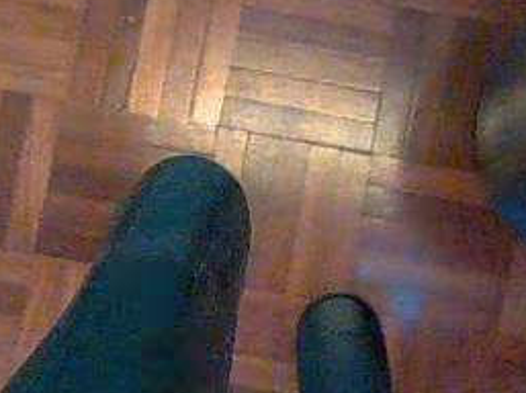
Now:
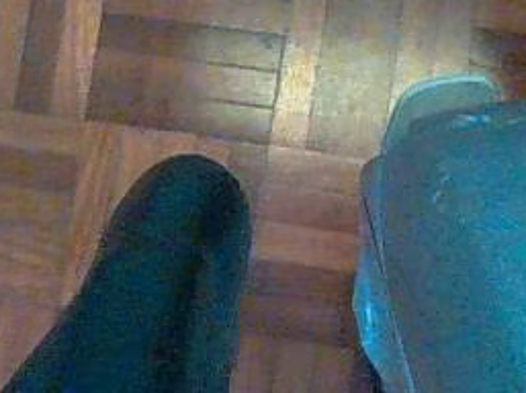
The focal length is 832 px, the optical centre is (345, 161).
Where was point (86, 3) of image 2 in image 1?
[39, 153]
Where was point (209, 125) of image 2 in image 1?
hidden
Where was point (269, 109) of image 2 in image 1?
hidden
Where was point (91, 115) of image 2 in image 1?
[40, 250]
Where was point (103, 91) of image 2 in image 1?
[51, 230]
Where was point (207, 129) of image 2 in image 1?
hidden
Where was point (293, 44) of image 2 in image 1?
hidden
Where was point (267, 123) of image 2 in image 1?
hidden
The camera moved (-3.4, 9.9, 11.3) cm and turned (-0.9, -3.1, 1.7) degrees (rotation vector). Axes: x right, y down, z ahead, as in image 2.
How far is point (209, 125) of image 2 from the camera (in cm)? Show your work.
Same point in image 1: hidden, so can't triangulate
Estimated depth ≈ 56.3 cm
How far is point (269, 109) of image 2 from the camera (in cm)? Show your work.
Same point in image 1: hidden, so can't triangulate
Estimated depth ≈ 56.3 cm
